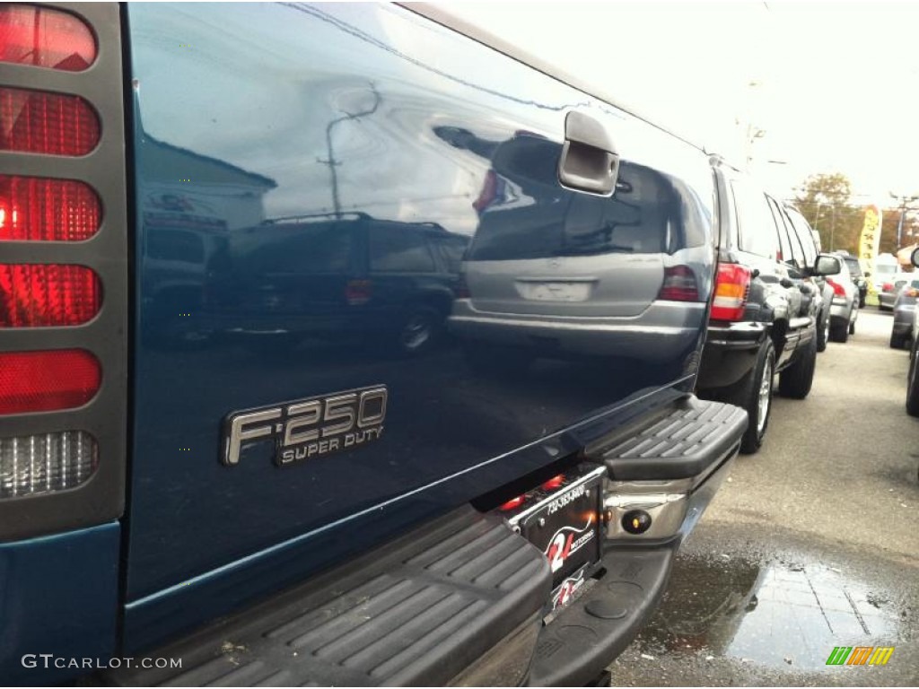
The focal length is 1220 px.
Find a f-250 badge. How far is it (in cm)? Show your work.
Pixel: (309, 425)
Endpoints: (221, 444), (384, 413)
Span in pixels = sqrt((384 - 221)^2 + (444 - 413)^2) = 166 px
Actual span ≈ 15.7 cm
Distance = focal length * actual span / span in pixels = 1220 * 15.7 / 166 = 115.4 cm
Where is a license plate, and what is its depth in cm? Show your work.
Pixel: (566, 529)
Endpoints: (555, 608), (575, 470)
Span in pixels = sqrt((575 - 555)^2 + (608 - 470)^2) = 139 px
Actual span ≈ 17.2 cm
Distance = focal length * actual span / span in pixels = 1220 * 17.2 / 139 = 151.0 cm
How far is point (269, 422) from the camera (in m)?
1.12
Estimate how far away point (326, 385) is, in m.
1.15
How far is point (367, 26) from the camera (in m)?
1.17
